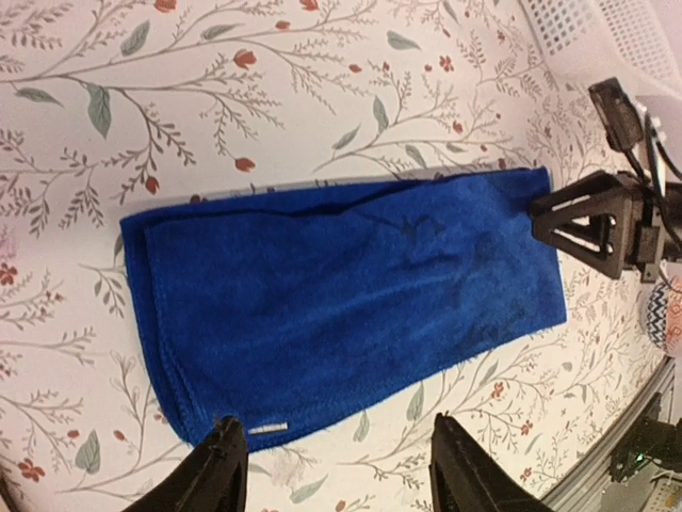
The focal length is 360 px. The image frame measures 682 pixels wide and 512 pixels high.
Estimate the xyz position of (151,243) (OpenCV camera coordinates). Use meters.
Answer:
(-0.099, -0.004, 0.177)

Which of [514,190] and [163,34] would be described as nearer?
[163,34]

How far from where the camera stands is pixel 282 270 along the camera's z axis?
0.207 m

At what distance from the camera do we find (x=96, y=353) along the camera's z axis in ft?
0.564

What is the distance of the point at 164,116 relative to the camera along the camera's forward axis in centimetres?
19.2

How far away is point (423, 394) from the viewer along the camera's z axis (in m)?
0.252

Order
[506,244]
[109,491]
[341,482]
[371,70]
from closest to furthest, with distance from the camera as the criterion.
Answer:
1. [109,491]
2. [341,482]
3. [371,70]
4. [506,244]

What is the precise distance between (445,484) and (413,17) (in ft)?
1.073

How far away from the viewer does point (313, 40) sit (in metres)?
0.231

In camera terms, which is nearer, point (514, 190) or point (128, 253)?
point (128, 253)

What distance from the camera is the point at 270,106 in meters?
0.218

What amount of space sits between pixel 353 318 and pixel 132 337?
0.435 feet

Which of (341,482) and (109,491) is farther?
(341,482)

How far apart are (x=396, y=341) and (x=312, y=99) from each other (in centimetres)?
17.0

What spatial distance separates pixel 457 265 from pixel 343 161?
4.19 inches

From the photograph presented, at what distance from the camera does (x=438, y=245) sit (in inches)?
9.47

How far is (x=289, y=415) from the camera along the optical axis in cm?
20.5

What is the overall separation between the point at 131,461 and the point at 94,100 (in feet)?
0.729

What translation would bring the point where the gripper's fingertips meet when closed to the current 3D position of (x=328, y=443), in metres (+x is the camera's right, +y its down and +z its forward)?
(-0.006, 0.078, 0.129)

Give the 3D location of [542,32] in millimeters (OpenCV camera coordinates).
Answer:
(234, -248, 317)

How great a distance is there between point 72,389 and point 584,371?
481 mm

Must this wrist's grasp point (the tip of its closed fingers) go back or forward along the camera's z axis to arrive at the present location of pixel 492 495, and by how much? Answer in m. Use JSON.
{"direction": "back", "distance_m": 0.039}

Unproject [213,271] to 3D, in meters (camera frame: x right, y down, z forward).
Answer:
(-0.069, 0.011, 0.193)

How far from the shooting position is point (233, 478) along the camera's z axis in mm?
81

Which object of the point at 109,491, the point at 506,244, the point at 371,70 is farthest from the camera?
the point at 506,244

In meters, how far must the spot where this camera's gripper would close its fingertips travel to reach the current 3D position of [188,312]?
0.127

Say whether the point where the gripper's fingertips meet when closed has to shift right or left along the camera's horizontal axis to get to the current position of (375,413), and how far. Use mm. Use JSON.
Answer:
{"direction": "right", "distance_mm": 26}
